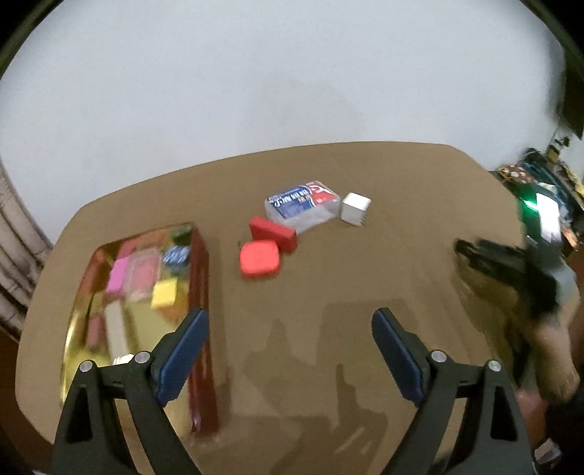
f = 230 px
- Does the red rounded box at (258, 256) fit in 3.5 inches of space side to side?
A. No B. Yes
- B
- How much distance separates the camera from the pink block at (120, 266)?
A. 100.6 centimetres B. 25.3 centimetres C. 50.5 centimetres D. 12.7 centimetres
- B
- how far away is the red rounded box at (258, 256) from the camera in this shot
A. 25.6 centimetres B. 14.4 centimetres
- A
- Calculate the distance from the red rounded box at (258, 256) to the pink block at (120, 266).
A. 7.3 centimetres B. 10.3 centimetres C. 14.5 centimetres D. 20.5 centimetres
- D
